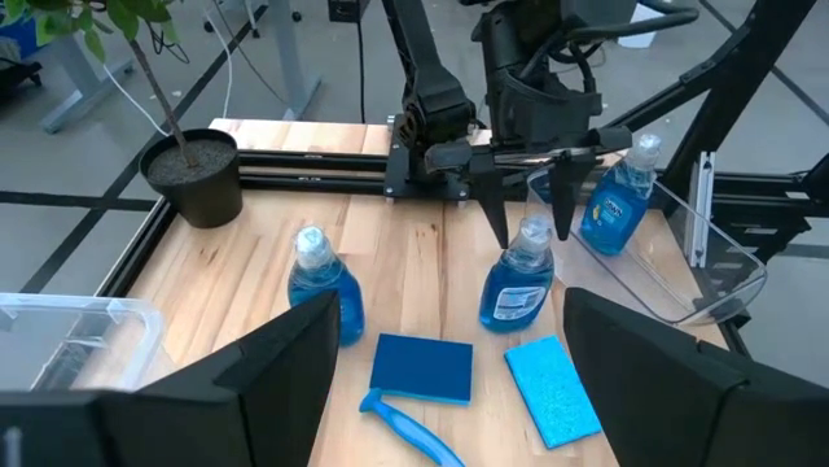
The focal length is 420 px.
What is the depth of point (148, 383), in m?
0.327
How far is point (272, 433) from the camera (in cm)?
6.8
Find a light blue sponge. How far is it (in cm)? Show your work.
Location: (542, 369)
Edges: (530, 343), (575, 439)
Size in pixels = √((575 - 530)² + (439 - 343)²) = 106 px
Actual size ≈ 10.2 cm
Depth = focal length × actual size / size in pixels = 420 × 10.2 / 106 = 40.4 cm
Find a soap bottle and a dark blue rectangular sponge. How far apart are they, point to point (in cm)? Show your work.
Soap bottle: at (617, 205), depth ≈ 51.5 cm
Dark blue rectangular sponge: at (421, 370), depth ≈ 44.2 cm
Offset across the image ≈ 30.1 cm
Depth offset = 51.5 - 44.2 = 7.3 cm
Distance = √(offset across the image² + depth offset²) = √(30.1² + 7.3²) = 31.0 cm
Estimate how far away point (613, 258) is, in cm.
56.5
